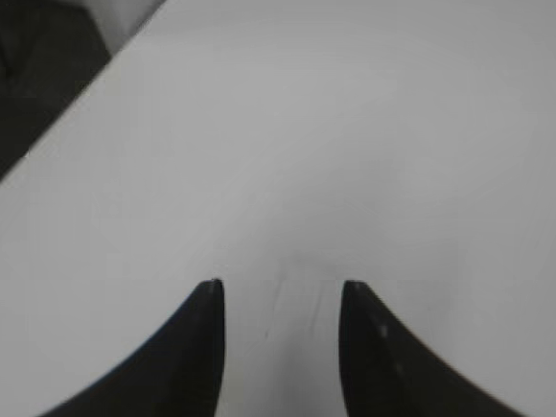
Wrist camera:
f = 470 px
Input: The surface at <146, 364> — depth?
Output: 79 mm or so.
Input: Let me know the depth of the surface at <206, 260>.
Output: It's roughly 236 mm from the lens.
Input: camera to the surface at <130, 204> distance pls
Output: Roughly 255 mm from the viewpoint.
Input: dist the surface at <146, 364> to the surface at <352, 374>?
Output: Around 47 mm.
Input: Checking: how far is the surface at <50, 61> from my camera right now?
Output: Around 1391 mm.
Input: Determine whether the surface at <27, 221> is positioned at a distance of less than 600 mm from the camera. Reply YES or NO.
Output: YES
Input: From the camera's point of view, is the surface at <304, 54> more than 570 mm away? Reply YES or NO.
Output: NO
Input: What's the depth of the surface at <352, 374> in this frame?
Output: Close to 105 mm.
